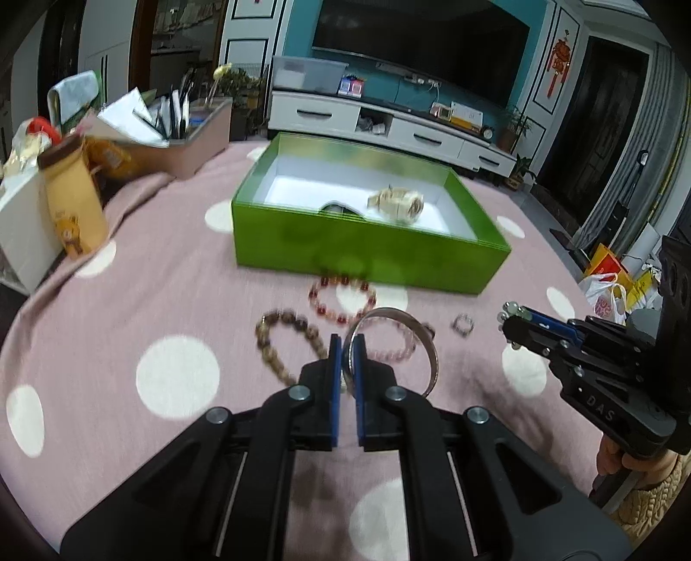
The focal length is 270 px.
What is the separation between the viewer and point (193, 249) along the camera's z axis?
25.0 cm

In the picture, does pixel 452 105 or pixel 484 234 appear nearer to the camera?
pixel 484 234

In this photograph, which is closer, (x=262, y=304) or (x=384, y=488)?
(x=384, y=488)

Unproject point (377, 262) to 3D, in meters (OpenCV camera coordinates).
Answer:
(0.030, -0.011, 0.246)

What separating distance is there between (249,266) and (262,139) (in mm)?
1754

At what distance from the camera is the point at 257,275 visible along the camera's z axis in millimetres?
244

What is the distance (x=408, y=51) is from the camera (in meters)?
1.411

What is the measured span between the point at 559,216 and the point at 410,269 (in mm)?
2778

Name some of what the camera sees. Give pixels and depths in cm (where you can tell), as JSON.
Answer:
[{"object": "brown bead bracelet", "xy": [285, 341]}, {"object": "small ring", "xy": [463, 324]}, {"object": "silver bangle", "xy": [425, 337]}, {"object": "pink dotted tablecloth", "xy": [129, 302], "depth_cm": 18.5}]

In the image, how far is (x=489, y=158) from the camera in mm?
1828

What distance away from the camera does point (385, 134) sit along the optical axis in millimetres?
1721

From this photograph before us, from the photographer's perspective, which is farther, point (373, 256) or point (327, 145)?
point (327, 145)

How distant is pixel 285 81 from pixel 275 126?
0.334 m

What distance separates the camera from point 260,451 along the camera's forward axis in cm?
5.3

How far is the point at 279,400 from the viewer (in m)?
0.075

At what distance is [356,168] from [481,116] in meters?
2.204

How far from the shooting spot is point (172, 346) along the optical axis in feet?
0.568

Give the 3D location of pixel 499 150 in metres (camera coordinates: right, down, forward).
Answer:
(1.286, -1.030, 1.779)
